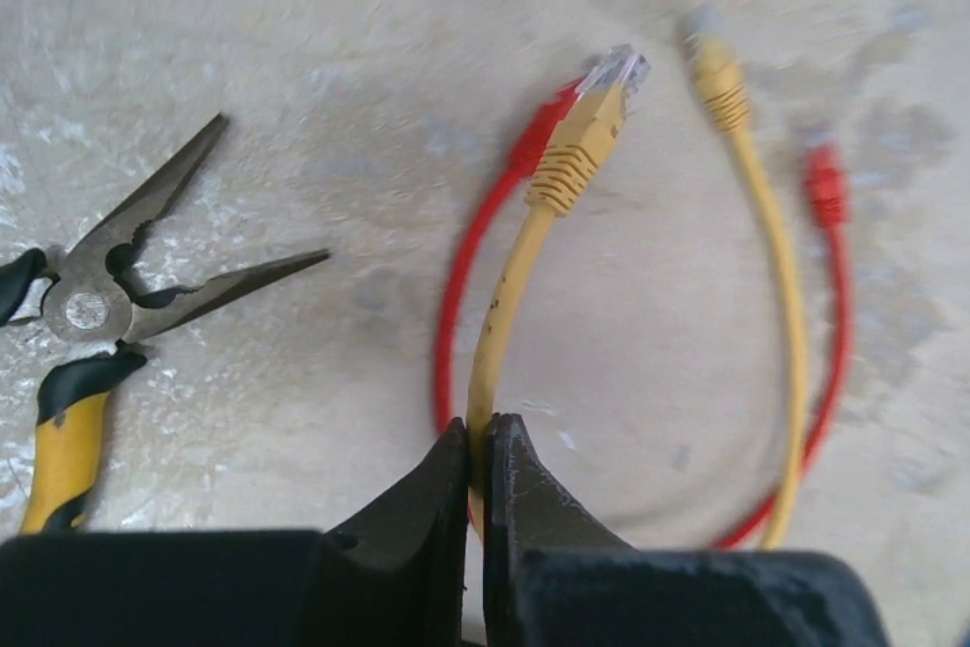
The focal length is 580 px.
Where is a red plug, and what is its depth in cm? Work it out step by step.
Location: (824, 173)
Endpoints: (815, 146), (835, 225)
Size in the image = √((835 - 815)² + (225 - 146)²) = 81 px
Real size ≈ 3.3 cm
Distance = focal length × real size / size in the image = 580 × 3.3 / 81 = 23.6 cm
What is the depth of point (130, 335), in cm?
14.7
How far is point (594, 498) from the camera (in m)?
0.223
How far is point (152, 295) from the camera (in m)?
0.154
